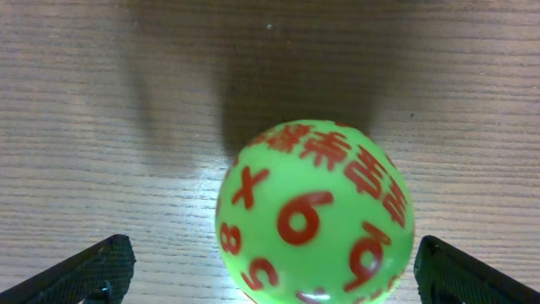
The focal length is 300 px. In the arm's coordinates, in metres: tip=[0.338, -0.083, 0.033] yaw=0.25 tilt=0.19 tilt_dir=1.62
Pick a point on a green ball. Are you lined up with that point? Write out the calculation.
Green ball: pixel (315, 213)
Spot straight below the gripper: (266, 251)
Gap right in the picture ≈ 0.012 m
Gap up in the picture ≈ 0.021 m
Picture right, in the arm's axes = (cos(yaw), sin(yaw)) = (cos(0.25), sin(0.25)) = (0.969, 0.247)
Picture up, in the arm's axes = (-sin(yaw), cos(yaw)) = (-0.247, 0.969)
Move = gap right × picture right + gap up × picture up = 0.012 × (0.969, 0.247) + 0.021 × (-0.247, 0.969) = (0.006, 0.023) m
New position = tip + move = (0.338, -0.083) + (0.006, 0.023) = (0.344, -0.060) m
Distance to move = √(0.006² + 0.023²) = 0.024 m
Lined up (within 0.02 m)? 0.024 ≥ 0.02, so no
